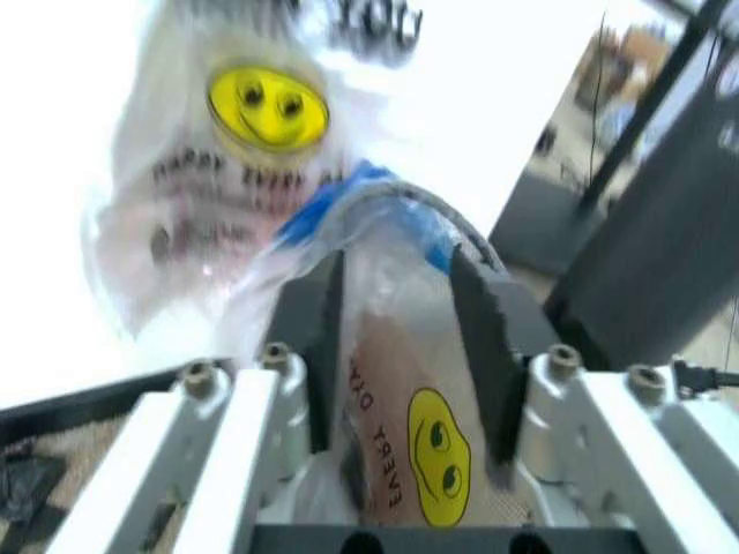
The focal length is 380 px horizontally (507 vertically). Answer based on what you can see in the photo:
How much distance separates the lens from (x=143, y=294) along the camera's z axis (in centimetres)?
38.5

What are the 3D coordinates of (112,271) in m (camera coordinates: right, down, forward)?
(-0.242, -0.006, 0.352)

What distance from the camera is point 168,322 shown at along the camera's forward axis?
1.504ft

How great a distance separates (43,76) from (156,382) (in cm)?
32.7

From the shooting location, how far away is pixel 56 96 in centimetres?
28.9

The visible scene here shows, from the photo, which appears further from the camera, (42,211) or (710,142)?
(710,142)

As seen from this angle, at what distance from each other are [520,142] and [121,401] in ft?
2.219

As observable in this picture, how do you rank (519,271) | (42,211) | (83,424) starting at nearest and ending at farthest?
(42,211)
(83,424)
(519,271)

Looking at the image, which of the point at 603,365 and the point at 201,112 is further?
the point at 603,365

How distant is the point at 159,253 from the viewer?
1.260ft

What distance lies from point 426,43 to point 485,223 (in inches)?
16.63

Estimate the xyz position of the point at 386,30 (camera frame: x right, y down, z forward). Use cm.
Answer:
(1.7, -17.2, 34.2)

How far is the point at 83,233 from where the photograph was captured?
0.320 m

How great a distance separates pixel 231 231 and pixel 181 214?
0.052 metres

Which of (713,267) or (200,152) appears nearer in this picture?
(200,152)

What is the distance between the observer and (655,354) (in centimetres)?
70.8

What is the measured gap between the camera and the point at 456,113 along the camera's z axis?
0.514 metres

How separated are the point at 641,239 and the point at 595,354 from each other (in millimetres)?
190

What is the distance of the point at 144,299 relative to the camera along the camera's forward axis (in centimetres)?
38.8

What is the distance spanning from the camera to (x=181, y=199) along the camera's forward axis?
1.233ft

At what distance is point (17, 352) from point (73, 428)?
128 mm

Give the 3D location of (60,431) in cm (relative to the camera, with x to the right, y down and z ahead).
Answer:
(-39.4, 14.5, 47.4)

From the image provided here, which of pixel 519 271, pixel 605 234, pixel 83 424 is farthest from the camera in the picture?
pixel 519 271
